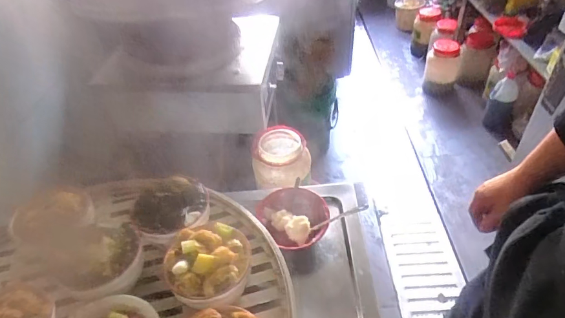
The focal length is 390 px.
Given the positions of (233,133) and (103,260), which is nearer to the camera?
(103,260)

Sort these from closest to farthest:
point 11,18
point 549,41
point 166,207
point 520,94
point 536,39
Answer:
point 166,207, point 11,18, point 549,41, point 536,39, point 520,94

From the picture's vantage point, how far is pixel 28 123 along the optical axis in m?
1.40

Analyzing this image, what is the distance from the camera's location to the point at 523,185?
56.9 cm

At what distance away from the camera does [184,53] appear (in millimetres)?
1259

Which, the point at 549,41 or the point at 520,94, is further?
the point at 520,94

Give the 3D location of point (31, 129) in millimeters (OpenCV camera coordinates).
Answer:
(-907, -107, 1422)

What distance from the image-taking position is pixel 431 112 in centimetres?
220.0

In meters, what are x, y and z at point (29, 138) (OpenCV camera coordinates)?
(-0.921, -0.074, 1.429)

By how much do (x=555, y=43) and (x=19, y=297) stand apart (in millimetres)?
1914

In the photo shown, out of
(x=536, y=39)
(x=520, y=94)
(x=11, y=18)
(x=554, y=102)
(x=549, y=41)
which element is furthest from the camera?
(x=520, y=94)

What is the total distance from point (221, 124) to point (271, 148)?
0.21m

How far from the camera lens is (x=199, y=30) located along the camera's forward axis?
1.19 meters

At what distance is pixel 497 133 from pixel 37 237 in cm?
200.4

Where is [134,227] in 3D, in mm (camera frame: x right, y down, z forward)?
(-247, 115, 653)

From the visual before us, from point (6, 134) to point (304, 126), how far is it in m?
1.22

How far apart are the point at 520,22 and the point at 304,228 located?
1806 mm

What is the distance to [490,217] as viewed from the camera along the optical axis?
61.8 cm

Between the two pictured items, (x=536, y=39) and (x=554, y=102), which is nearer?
(x=554, y=102)

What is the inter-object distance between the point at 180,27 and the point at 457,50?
5.905ft

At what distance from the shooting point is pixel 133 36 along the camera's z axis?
118.3 centimetres

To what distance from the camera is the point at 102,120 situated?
1.50m

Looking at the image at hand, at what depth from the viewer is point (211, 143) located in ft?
4.75
